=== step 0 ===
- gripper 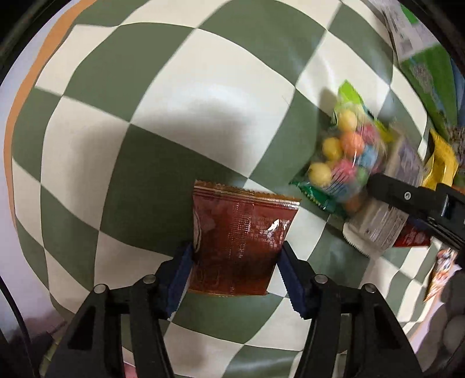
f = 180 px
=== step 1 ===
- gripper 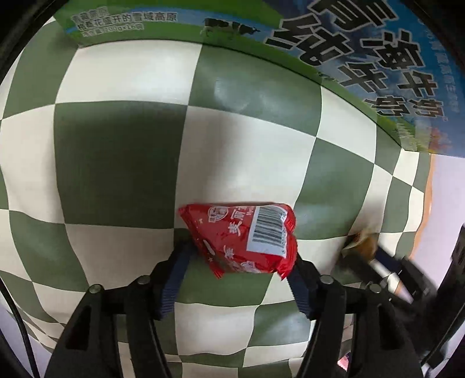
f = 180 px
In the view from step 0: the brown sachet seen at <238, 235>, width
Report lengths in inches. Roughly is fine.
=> 2 inches
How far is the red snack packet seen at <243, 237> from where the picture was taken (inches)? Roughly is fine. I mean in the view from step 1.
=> It's roughly 3 inches from the lens.
